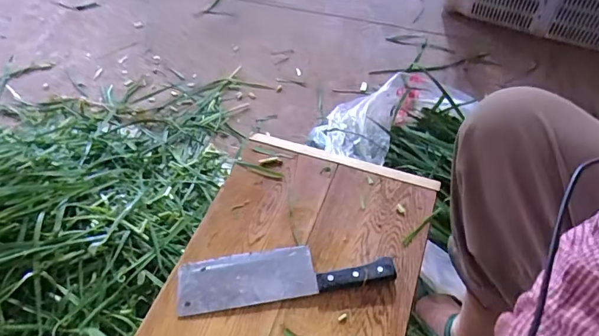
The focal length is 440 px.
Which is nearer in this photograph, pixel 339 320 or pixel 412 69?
pixel 339 320

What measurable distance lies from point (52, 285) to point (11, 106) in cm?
65.7

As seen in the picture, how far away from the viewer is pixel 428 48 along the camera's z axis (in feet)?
4.32

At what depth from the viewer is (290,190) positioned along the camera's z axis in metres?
0.65

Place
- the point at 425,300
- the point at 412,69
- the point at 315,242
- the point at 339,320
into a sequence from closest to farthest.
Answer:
1. the point at 339,320
2. the point at 315,242
3. the point at 425,300
4. the point at 412,69

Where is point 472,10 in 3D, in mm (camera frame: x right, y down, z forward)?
(528, -481, 1344)

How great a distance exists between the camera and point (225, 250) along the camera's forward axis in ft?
1.95

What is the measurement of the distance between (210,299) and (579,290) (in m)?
0.39

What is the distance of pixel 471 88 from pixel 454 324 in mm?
746

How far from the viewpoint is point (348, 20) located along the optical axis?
1437 millimetres

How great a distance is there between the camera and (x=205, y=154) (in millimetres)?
1013

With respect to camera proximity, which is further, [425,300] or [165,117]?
[165,117]

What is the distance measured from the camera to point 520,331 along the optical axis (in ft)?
1.10

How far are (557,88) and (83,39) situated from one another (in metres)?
1.41

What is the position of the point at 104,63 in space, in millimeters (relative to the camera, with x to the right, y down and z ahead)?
(-569, -306, 1282)

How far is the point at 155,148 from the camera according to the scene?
1.01 metres

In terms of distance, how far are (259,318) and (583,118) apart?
0.42m

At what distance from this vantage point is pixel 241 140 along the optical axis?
1.05 meters

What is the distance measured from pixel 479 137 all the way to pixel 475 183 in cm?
4.9

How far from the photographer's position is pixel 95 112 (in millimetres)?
1117

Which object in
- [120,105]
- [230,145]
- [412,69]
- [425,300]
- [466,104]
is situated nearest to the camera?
[425,300]

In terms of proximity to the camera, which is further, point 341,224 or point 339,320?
point 341,224

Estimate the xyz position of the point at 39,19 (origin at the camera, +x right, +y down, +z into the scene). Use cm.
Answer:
(-85.4, -49.0, 144.4)
